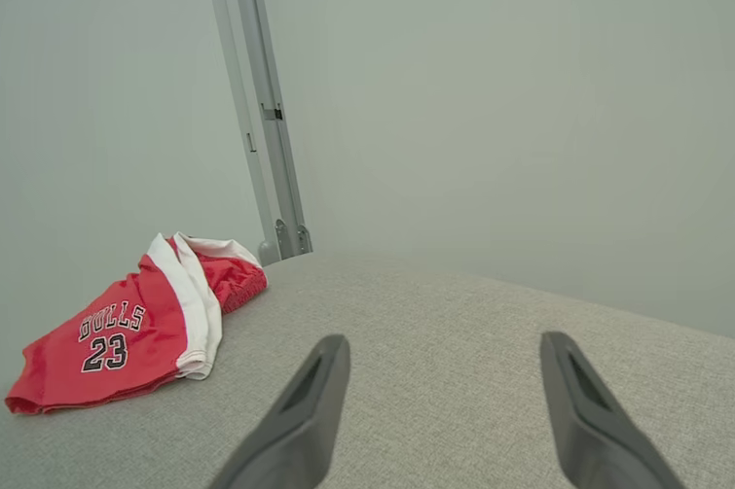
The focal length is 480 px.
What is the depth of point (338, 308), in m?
0.474
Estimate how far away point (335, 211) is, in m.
1.053
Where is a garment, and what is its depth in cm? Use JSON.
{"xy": [139, 341], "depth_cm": 40.5}
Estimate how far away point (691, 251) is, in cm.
65.4
